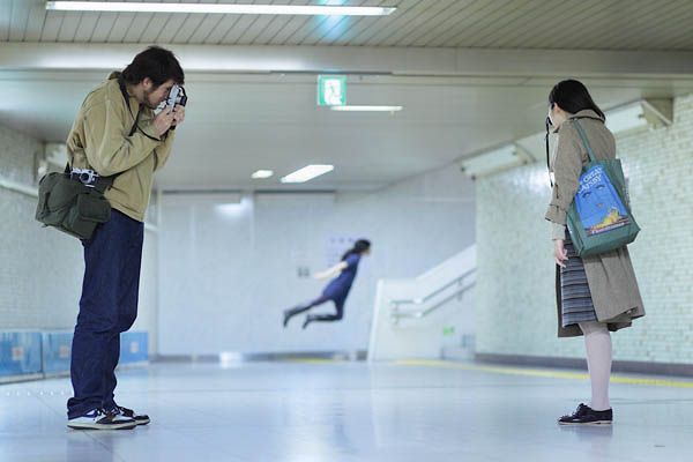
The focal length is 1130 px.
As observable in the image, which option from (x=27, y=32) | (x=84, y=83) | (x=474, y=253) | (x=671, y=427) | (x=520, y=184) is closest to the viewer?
(x=671, y=427)

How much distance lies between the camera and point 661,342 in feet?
44.5

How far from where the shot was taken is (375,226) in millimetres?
24922

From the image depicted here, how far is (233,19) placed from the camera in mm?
10188

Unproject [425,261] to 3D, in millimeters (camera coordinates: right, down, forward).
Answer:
(1714, 663, 24391)

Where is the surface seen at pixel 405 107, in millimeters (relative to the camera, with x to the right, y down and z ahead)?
(759, -1570, 14375)

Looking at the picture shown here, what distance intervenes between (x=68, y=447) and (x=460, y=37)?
7.45 metres

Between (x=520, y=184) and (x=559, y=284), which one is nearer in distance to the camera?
(x=559, y=284)

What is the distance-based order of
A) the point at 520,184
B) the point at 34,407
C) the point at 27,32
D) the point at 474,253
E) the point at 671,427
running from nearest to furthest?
the point at 671,427
the point at 34,407
the point at 27,32
the point at 520,184
the point at 474,253

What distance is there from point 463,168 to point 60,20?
10754 millimetres

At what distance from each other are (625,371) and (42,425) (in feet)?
32.7

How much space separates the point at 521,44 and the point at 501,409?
5522mm

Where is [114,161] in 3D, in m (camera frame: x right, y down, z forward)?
(-1.08, -0.33, 5.26)

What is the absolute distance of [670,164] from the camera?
13.4 m

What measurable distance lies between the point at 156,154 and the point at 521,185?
12903mm

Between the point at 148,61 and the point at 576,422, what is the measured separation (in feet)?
8.89

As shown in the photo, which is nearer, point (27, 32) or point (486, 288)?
point (27, 32)

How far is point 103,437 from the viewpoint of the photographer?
4.88 meters

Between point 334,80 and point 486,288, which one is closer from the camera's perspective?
point 334,80

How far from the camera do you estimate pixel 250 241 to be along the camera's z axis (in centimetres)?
2488

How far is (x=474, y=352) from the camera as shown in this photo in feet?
67.1

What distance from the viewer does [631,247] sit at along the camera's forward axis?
1419 centimetres

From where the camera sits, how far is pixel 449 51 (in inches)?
452
